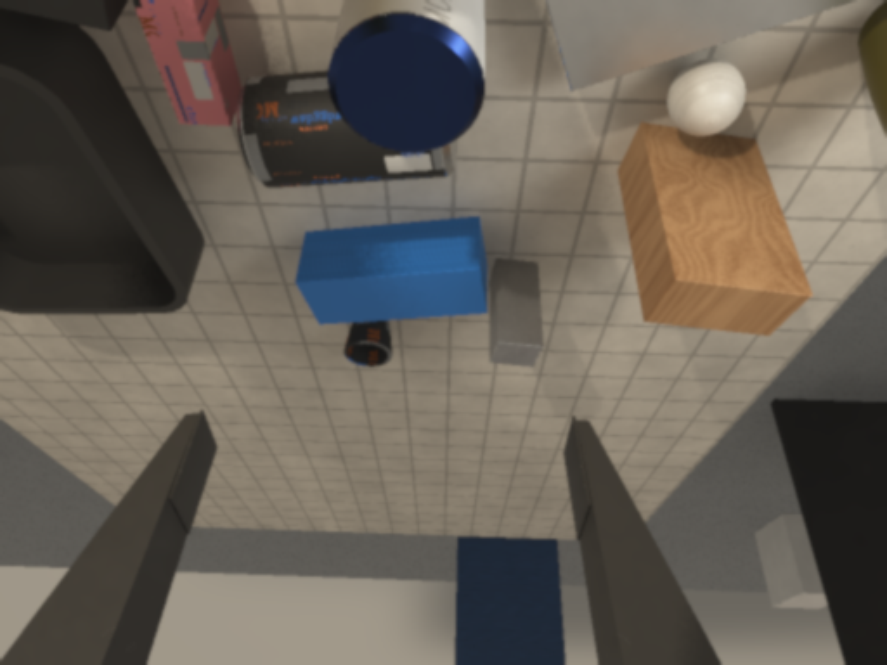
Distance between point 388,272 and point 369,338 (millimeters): 117
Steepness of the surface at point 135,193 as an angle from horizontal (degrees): 89
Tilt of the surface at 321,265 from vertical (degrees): 0
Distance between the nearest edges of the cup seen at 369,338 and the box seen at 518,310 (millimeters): 105
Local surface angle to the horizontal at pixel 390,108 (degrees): 0
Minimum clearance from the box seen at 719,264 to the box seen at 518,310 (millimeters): 112
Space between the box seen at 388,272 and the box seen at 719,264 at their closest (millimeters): 107
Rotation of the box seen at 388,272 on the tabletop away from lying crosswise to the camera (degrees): 9
